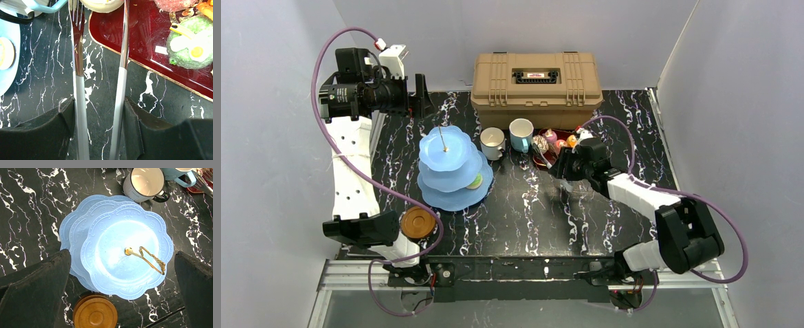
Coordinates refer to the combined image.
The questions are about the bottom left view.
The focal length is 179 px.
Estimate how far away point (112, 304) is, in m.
0.469
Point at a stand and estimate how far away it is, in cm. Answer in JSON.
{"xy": [122, 258], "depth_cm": 29.9}
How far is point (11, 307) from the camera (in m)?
0.071
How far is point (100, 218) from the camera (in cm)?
27.4
